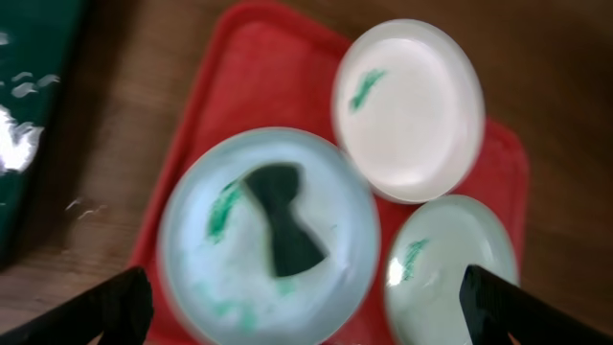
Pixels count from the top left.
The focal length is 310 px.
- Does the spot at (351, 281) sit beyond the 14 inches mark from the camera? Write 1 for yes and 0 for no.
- 0
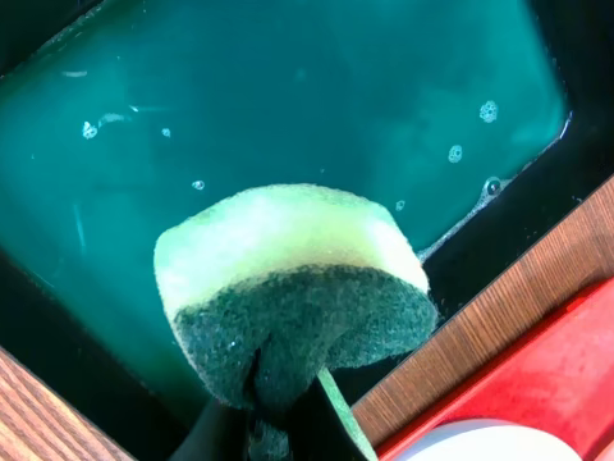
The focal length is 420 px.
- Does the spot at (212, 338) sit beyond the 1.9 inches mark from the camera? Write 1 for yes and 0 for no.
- 1
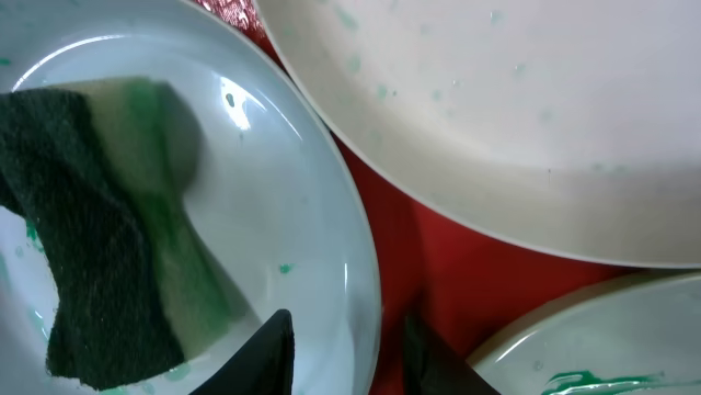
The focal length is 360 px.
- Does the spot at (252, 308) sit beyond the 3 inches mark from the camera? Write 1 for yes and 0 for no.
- 1
